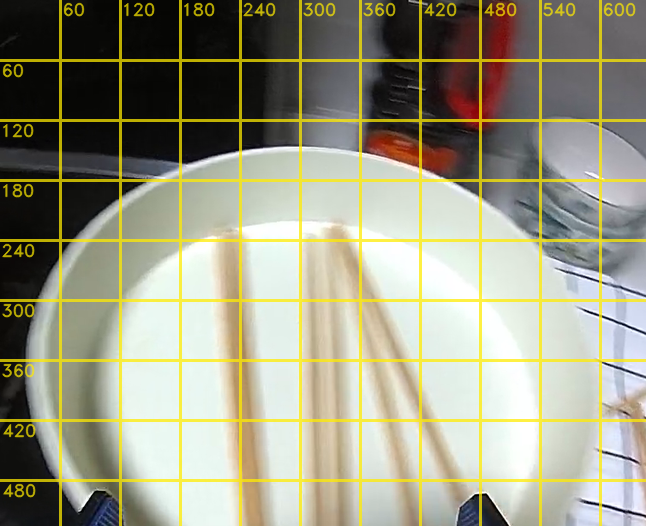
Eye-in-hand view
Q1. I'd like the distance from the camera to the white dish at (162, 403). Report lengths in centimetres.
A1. 26.7 centimeters

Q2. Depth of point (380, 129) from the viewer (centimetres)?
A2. 38.1 centimeters

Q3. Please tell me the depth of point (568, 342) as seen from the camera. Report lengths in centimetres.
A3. 27.5 centimeters

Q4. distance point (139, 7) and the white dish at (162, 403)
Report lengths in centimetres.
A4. 29.5 centimeters

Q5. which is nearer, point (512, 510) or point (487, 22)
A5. point (512, 510)

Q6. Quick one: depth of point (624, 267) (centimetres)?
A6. 44.9 centimeters

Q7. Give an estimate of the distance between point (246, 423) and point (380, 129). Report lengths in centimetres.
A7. 23.3 centimeters

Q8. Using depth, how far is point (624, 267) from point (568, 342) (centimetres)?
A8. 23.4 centimeters

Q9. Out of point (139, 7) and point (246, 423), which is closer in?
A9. point (246, 423)

